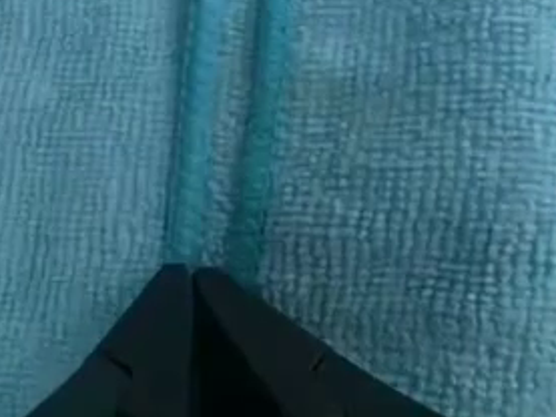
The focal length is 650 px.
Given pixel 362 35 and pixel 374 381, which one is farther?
pixel 362 35

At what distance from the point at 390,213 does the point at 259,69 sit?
0.033m

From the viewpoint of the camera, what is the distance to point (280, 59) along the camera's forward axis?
4.49 inches

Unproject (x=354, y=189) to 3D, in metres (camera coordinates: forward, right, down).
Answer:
(0.110, 0.012, -0.003)

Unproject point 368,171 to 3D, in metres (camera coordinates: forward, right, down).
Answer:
(0.110, 0.014, -0.006)

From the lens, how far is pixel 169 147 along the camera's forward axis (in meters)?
0.110

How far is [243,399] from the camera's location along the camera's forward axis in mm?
79

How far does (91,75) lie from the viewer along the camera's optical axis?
4.45 inches

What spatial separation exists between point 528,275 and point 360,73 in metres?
0.041

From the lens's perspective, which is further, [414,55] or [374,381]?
[414,55]

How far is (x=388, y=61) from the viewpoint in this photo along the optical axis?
115 mm

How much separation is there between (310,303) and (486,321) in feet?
0.085

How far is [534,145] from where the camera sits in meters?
0.111

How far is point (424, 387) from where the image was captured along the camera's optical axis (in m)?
0.104

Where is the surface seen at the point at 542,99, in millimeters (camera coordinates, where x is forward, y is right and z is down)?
(113, 41, -18)

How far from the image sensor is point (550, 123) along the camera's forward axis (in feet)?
0.367

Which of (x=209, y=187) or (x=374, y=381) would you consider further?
(x=209, y=187)

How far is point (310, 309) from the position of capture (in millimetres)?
107

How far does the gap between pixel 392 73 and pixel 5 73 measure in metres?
0.069

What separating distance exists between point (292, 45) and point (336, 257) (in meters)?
0.037

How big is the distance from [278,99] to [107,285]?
4.3 centimetres
